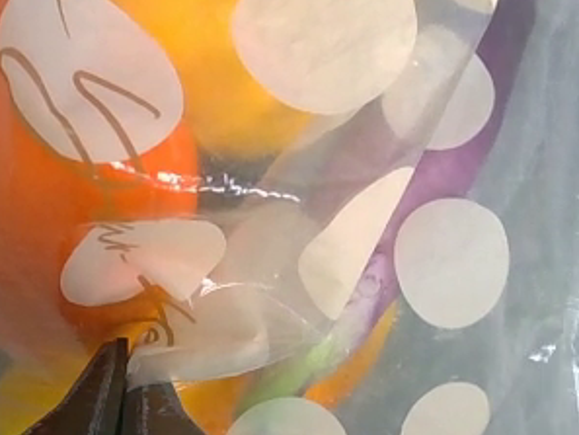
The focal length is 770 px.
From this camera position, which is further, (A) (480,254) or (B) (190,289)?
(A) (480,254)

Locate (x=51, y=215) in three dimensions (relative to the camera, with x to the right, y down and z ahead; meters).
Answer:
(-0.045, -0.001, 0.139)

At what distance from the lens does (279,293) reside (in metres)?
0.158

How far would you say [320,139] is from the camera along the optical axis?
16.1cm

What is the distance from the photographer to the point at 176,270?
0.144 meters

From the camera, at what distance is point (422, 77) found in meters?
0.172

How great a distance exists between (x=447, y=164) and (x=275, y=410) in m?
0.069

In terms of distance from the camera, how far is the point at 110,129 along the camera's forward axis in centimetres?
13.9

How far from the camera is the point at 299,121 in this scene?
0.157 metres

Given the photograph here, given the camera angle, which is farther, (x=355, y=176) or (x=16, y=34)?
(x=355, y=176)

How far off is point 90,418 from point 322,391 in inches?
3.28

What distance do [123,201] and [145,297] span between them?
18 millimetres

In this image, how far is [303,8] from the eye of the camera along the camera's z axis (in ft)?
0.507

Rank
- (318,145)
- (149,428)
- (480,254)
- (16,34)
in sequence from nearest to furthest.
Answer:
1. (149,428)
2. (16,34)
3. (318,145)
4. (480,254)

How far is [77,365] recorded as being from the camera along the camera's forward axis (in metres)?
0.146

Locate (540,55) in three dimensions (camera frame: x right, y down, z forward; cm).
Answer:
(9.4, -6.1, 31.3)

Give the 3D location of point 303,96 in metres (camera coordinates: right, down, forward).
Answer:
(0.002, -0.024, 0.156)

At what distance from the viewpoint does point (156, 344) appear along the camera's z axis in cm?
14.2

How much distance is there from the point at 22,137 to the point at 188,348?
0.166ft

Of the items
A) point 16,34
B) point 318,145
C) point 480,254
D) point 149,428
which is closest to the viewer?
point 149,428

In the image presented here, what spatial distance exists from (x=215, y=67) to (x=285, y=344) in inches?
2.29

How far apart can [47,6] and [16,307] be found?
0.189 feet
